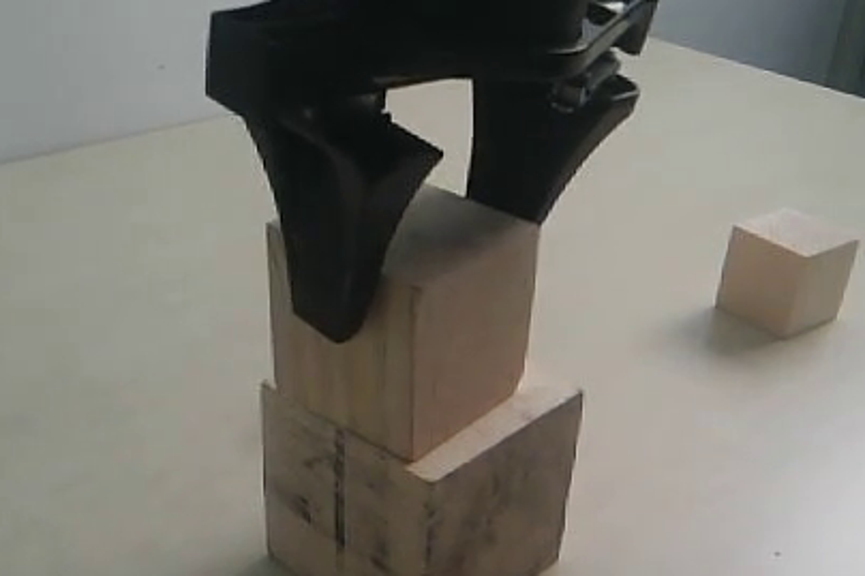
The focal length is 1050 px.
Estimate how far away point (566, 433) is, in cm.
37.2
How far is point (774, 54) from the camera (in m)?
1.354
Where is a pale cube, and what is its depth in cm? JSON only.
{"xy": [788, 273], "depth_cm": 55.0}
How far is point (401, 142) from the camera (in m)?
0.270
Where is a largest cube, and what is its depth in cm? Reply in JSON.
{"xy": [429, 497], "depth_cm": 32.1}
